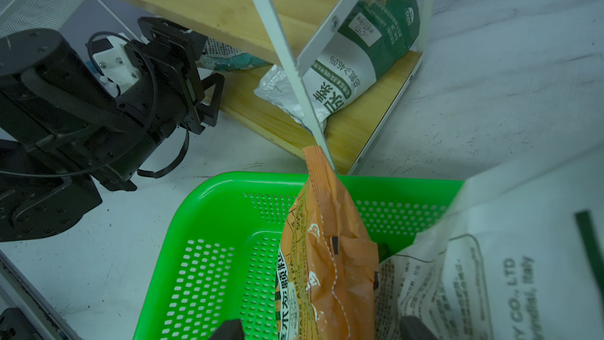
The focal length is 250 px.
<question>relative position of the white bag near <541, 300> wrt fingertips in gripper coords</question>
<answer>Right: 6cm, up: 4cm, back: 2cm</answer>
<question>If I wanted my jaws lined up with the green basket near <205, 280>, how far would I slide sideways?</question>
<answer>Left: 13cm</answer>
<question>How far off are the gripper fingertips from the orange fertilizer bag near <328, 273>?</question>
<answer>Approximately 5cm</answer>
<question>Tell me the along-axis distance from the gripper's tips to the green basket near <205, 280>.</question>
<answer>Approximately 14cm</answer>
